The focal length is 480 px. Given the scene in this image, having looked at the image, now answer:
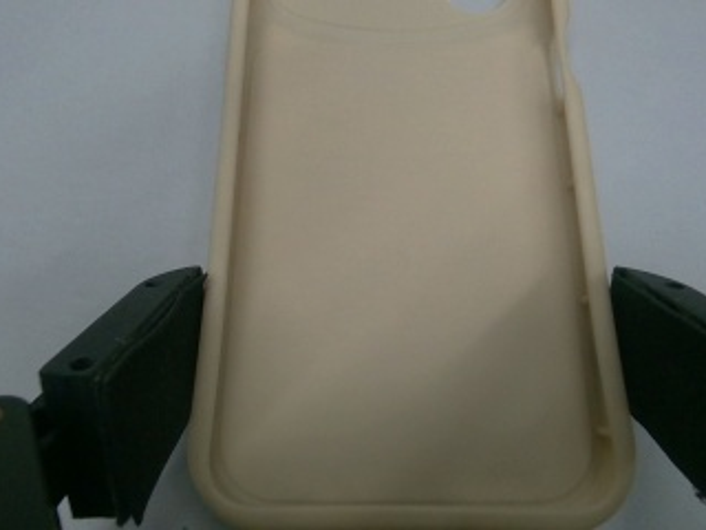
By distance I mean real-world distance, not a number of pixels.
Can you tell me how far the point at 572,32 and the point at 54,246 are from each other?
0.440ft

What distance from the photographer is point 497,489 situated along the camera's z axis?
0.273ft

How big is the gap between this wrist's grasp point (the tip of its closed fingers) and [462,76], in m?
0.055

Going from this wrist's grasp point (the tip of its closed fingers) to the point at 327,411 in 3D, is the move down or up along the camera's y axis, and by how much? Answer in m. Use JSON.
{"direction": "down", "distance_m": 0.020}

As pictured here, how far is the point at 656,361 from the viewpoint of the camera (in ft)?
0.258

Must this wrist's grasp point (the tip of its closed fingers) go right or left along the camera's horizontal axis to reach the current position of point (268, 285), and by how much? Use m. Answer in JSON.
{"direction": "left", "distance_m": 0.027}

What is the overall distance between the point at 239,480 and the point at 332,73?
90 mm

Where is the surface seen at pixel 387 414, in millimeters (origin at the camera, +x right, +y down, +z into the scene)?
(6, 28, 89)

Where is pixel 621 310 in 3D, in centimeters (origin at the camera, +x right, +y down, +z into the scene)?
(4.9, 0.8, 8.7)

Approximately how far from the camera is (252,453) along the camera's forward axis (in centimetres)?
8.5

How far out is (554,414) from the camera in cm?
8.8

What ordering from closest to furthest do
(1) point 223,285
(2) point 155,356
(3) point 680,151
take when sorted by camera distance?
1. (2) point 155,356
2. (1) point 223,285
3. (3) point 680,151

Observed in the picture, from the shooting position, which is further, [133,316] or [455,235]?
[455,235]

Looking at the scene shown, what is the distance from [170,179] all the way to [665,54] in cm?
13.0

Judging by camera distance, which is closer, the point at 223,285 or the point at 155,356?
the point at 155,356

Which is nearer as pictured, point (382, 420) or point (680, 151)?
point (382, 420)

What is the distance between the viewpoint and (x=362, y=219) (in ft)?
0.334

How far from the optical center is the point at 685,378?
0.240 ft

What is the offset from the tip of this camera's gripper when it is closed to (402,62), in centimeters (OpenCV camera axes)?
(0.2, -5.7, 0.3)

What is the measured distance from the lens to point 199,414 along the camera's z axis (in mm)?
83

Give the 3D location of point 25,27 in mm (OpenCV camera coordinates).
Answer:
(-88, -64, 128)

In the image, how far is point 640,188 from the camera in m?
0.113

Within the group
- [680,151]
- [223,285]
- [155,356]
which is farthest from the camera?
[680,151]

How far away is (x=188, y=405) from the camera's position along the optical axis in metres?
0.083

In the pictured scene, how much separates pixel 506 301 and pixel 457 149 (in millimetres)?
36

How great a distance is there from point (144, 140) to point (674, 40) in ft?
0.455
